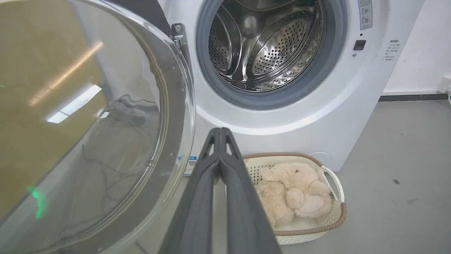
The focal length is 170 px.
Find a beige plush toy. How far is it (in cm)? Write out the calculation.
Pixel: (296, 190)
Endpoints: (289, 163), (299, 215)
Size in pixels = √((299 − 289)² + (215 − 163)²) = 53 px
True size ≈ 14.8 cm
Distance from the camera = focal length × true size ÷ size in pixels = 170 × 14.8 ÷ 53 = 47.5 cm
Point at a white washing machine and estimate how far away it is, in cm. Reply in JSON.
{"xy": [299, 116], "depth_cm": 50.9}
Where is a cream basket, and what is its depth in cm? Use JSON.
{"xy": [334, 219], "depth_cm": 42.3}
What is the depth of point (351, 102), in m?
0.458
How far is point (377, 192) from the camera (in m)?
0.596
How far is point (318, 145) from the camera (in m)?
0.560
